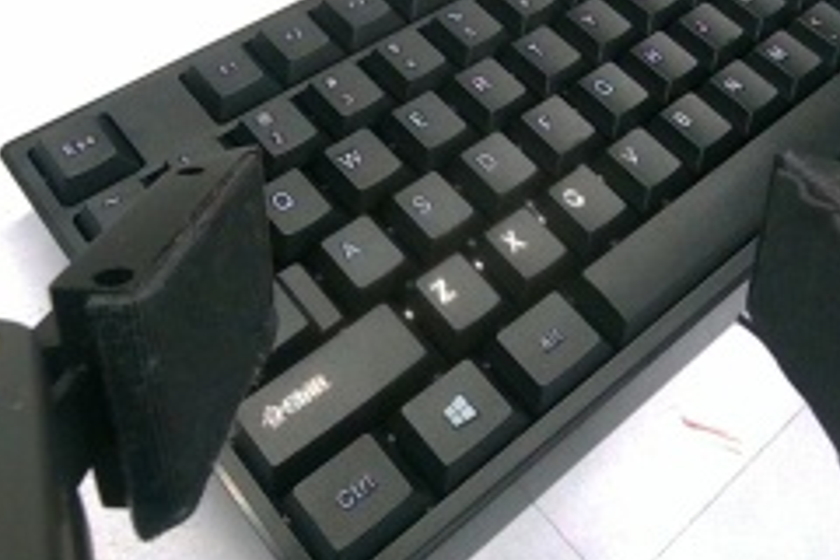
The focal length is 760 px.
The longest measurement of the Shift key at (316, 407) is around 3.8 centimetres.
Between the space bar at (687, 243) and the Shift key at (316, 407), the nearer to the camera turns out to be the Shift key.
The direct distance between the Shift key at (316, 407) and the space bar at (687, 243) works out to 8.7 centimetres.
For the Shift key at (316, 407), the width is 1.7 centimetres.
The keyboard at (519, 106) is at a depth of 18.3 centimetres.
